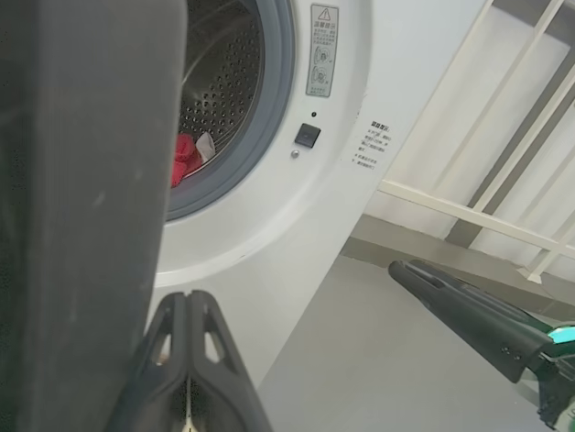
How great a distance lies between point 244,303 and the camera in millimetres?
570

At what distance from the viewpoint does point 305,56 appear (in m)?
0.471

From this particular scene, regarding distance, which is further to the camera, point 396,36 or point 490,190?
point 490,190

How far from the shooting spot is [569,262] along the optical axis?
1788 millimetres

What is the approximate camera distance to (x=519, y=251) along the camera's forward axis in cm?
176.3

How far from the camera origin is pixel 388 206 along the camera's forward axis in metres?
1.640

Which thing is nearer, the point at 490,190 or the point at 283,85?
the point at 283,85

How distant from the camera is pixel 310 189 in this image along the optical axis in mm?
535

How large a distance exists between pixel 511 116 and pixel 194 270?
52.77 inches

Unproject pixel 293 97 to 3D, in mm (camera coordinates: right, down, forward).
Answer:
(5, -121, 488)

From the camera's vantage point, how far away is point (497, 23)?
4.808 feet

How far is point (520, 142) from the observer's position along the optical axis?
1.575 m

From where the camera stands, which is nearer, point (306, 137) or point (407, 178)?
point (306, 137)

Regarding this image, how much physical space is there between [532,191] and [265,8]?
1.471 meters

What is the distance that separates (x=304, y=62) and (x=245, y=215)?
174mm

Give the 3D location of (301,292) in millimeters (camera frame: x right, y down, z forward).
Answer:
(18, 95, 569)

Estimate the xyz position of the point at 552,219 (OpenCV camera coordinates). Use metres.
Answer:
(0.875, 0.020, 1.707)

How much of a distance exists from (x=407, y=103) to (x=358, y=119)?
4.8cm

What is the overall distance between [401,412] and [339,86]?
806 mm

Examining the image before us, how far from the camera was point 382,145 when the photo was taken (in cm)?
51.8

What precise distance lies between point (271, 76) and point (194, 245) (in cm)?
21.0
